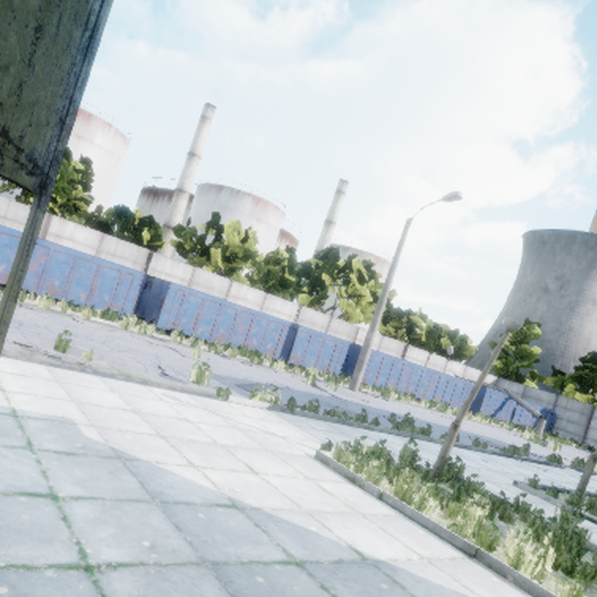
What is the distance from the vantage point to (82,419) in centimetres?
631

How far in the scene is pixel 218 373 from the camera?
1525 centimetres

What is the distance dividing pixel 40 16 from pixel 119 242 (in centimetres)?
2676

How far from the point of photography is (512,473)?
51.2 feet

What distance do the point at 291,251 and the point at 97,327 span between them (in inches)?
1000

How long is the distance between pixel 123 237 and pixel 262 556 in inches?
1155

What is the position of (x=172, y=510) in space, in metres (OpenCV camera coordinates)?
(-1.21, 2.03, 4.63)

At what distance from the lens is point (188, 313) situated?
22283 millimetres

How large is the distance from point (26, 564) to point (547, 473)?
19194 mm

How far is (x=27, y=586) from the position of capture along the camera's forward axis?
2.83 metres

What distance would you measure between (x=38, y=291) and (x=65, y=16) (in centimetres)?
1860

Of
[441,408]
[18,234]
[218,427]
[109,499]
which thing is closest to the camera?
[109,499]

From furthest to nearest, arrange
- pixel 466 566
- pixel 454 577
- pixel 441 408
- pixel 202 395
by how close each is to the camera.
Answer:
pixel 441 408, pixel 202 395, pixel 466 566, pixel 454 577

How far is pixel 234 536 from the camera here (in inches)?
181

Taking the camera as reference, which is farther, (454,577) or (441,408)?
(441,408)

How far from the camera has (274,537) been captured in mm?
4907

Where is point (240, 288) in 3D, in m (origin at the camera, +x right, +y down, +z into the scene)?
(-3.84, -0.61, 32.23)

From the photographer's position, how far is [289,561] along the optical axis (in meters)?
4.53

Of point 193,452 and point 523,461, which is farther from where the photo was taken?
point 523,461

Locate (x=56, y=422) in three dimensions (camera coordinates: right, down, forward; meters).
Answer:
(-3.00, 1.54, 5.82)

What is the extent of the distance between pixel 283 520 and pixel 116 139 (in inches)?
2261

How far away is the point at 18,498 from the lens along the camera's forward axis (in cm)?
377

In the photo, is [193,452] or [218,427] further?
[218,427]
